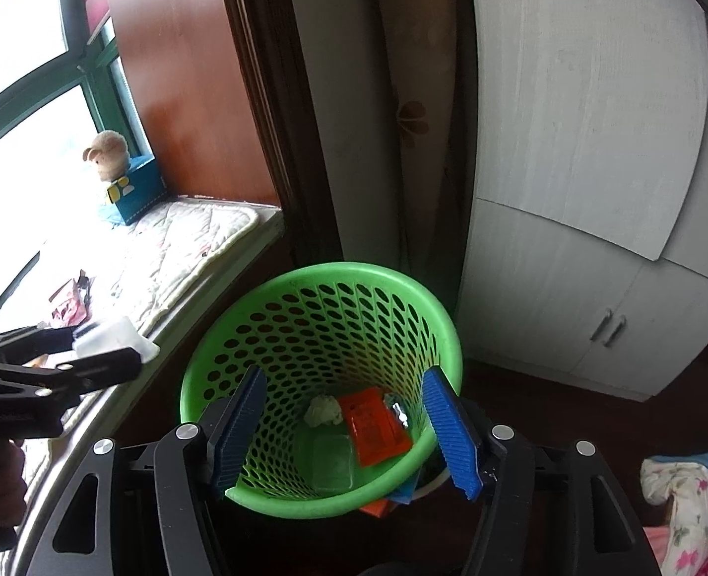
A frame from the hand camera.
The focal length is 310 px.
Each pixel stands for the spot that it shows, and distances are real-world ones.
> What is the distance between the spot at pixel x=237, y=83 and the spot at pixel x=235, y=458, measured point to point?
34.5cm
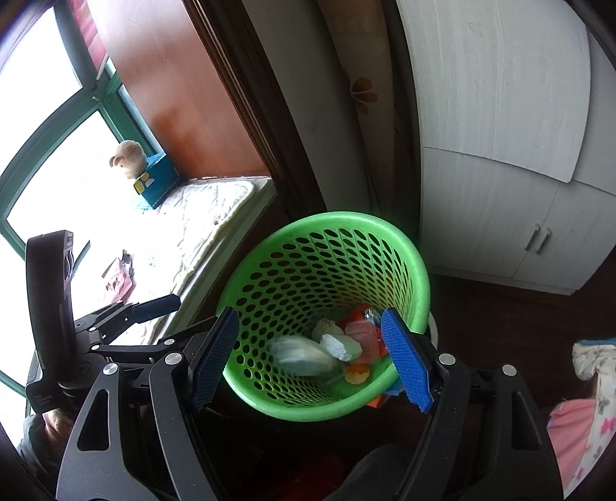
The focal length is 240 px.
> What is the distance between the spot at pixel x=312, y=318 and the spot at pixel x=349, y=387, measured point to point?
15.6cm
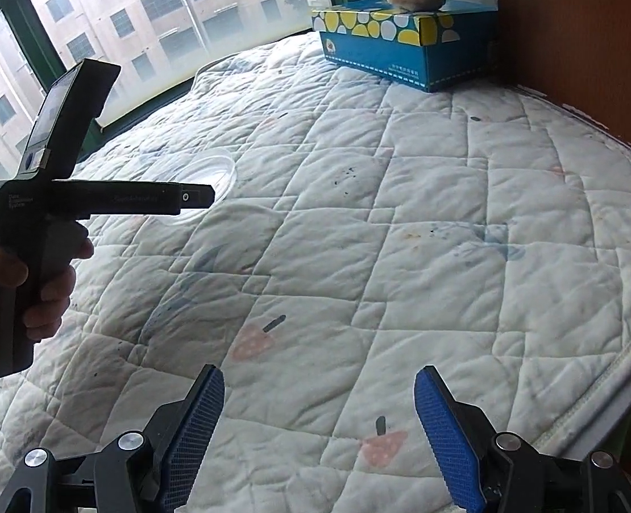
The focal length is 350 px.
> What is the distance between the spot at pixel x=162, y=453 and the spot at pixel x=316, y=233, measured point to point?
18.4cm
